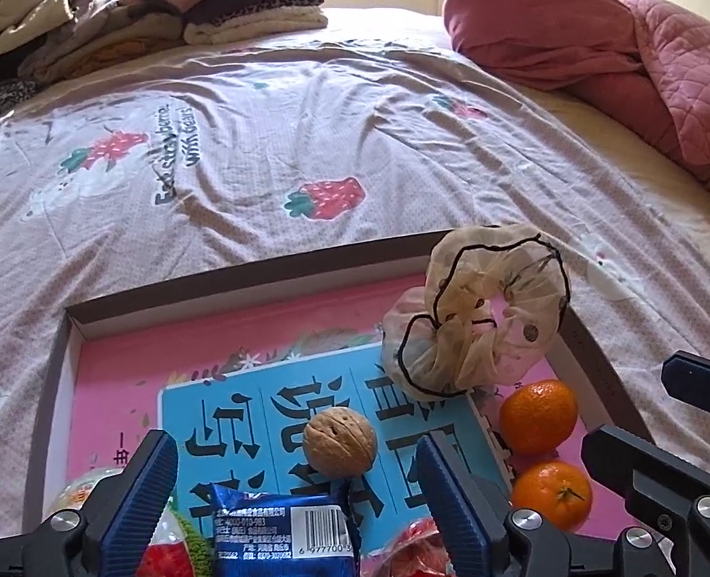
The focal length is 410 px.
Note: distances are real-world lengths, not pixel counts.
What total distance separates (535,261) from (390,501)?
0.455 ft

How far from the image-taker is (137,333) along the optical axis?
0.236 metres

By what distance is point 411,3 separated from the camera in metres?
2.328

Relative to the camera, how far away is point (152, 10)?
32.93 inches

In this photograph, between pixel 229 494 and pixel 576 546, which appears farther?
pixel 229 494

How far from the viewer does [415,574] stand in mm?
112

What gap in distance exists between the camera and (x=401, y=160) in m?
0.395

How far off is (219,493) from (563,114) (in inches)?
26.76

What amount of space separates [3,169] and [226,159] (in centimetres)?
35.9

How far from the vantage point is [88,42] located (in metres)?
0.790

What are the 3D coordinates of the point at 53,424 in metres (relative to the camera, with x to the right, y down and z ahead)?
(-0.162, 0.071, 0.171)

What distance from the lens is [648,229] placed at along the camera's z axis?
0.335 metres

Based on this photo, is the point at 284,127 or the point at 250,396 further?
the point at 284,127

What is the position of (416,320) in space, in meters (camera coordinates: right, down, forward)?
(0.033, 0.017, 0.219)

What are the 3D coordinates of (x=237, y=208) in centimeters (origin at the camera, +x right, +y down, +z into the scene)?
(-9.7, -6.9, 33.5)

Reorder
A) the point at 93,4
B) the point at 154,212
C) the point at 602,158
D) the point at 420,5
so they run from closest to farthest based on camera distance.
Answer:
the point at 154,212
the point at 602,158
the point at 93,4
the point at 420,5

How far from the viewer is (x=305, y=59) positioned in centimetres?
63.5

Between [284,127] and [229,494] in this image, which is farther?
[284,127]

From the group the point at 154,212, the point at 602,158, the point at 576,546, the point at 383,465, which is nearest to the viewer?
the point at 576,546

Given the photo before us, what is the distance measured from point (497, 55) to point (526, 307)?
26.07 inches

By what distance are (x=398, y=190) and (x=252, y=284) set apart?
170 mm

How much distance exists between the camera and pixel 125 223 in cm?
31.6

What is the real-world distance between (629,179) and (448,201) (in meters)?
0.288
